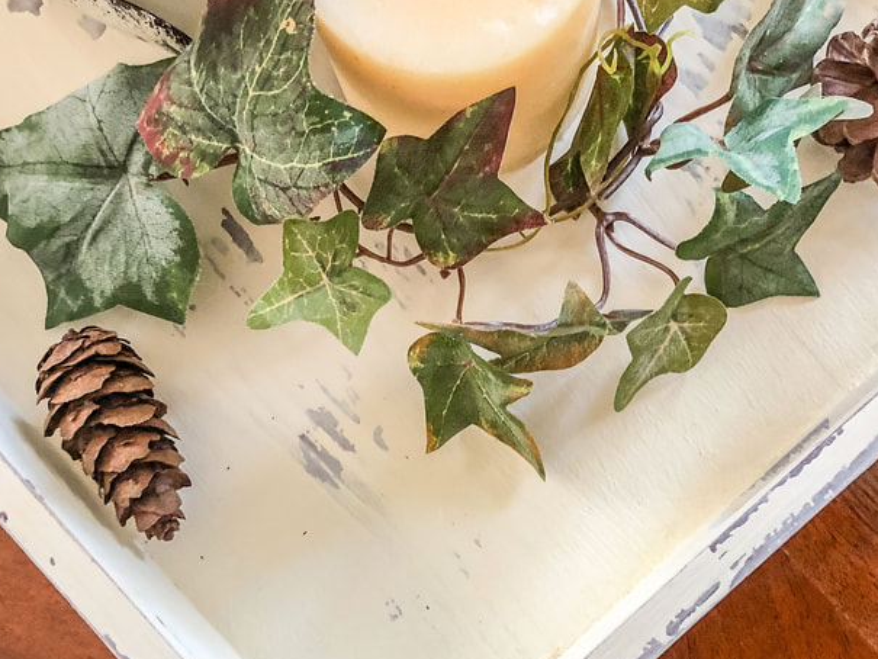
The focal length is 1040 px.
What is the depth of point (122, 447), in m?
0.367
